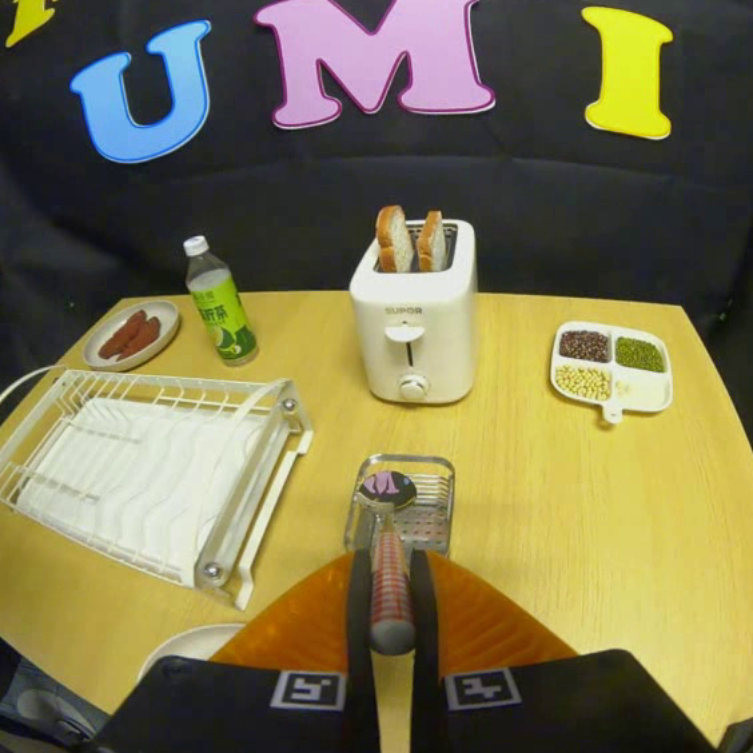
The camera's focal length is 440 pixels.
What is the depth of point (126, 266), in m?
0.80
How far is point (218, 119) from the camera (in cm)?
54.8
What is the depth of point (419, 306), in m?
0.39
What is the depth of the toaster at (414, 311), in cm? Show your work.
Physical span ≈ 11.7 cm
Endpoints: (354, 312), (476, 310)
Span in the image = √((476 - 354)² + (312 - 310)²) = 122 px
Depth = focal length × physical span / span in the image = 440 × 11.7 / 122 = 42.2 cm
